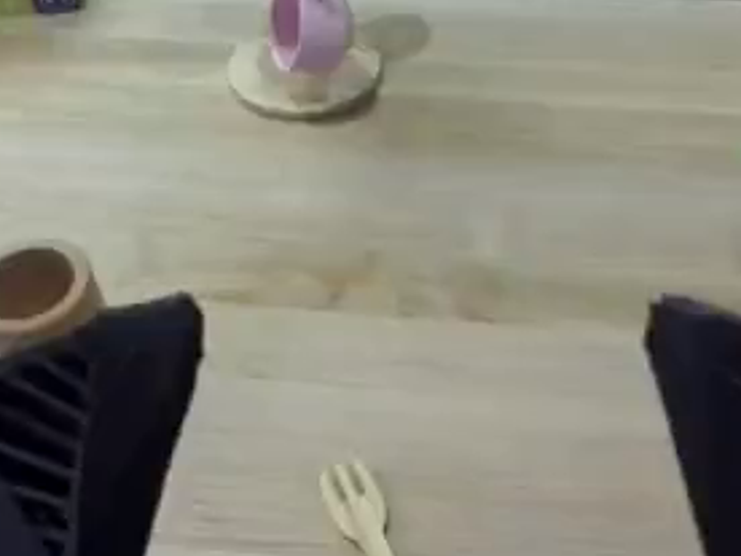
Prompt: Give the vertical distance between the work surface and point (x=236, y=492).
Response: 0.0cm

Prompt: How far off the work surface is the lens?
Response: 40.7cm

